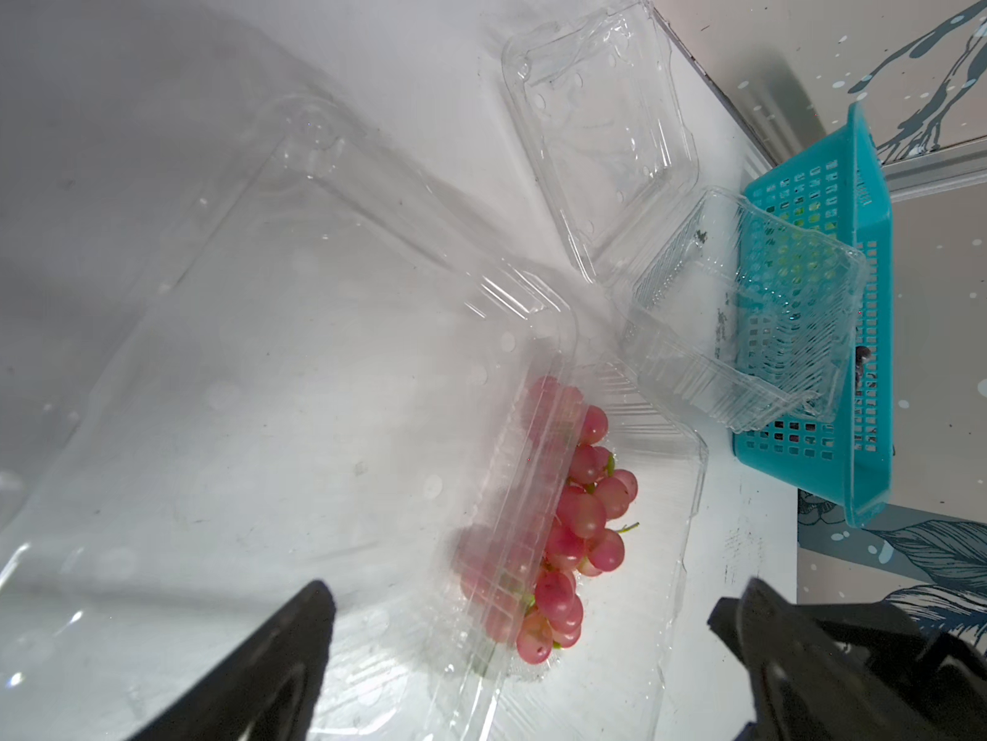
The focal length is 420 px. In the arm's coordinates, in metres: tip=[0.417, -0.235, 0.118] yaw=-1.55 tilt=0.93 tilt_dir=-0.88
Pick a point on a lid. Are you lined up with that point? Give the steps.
Lid: at (232, 385)
Spot straight below the gripper: (350, 509)
Error right in the image ≈ -0.040 m
Error up in the image ≈ 0.046 m
Image right, in the arm's axes = (cos(yaw), sin(yaw)) = (cos(-1.55), sin(-1.55)) = (0.021, -1.000)
Image up, in the arm's axes = (-sin(yaw), cos(yaw)) = (1.000, 0.021)
Move = error right · image right + error up · image up = -0.040 · (0.021, -1.000) + 0.046 · (1.000, 0.021) = (0.045, 0.041) m
New position = tip + move = (0.417, -0.235) + (0.045, 0.041) = (0.462, -0.194) m
Distance to move = √(0.045² + 0.041²) = 0.061 m
Lined up (within 0.02 m)? 0.061 ≥ 0.02, so no
